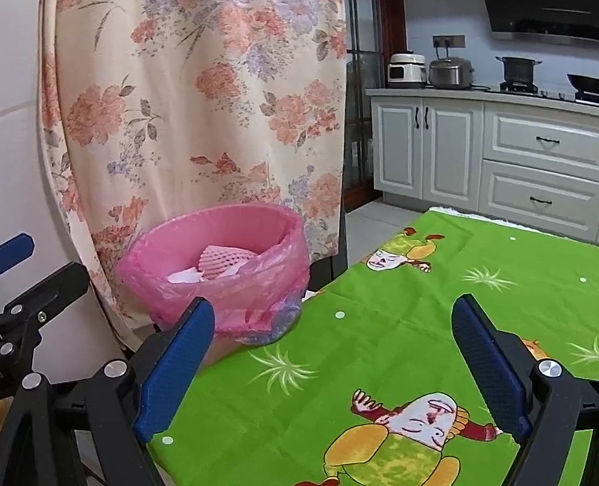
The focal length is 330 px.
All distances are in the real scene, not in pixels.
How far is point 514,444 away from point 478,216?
17.57 inches

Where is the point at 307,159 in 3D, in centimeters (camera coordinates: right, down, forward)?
(1.7, -19.3, 75.2)

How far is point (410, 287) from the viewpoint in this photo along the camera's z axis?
0.399m

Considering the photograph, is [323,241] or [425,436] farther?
[323,241]

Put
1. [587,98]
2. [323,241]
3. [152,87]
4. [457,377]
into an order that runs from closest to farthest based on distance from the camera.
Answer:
[457,377] → [152,87] → [323,241] → [587,98]

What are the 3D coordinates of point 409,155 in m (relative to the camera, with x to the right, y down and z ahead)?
(0.672, -0.535, 1.916)

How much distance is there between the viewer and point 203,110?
55.0 cm

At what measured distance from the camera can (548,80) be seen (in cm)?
143.6

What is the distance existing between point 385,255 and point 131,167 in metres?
0.438

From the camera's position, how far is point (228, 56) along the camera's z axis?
51.2 cm

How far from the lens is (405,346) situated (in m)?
0.315

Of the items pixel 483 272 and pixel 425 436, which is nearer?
pixel 425 436

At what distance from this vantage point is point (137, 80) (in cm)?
46.1

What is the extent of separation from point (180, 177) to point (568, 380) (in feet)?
2.015

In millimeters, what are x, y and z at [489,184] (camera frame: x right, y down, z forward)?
(1037, -308, 1588)

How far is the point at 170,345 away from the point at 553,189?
181.4 centimetres

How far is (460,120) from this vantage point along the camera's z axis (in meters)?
1.565

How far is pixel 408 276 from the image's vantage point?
42.3cm

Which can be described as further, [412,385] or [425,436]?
[412,385]

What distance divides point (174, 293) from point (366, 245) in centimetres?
156.4

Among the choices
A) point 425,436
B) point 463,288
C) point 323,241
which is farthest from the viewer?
point 323,241

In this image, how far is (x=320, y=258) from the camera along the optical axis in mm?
868

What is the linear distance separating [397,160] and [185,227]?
176.0 cm
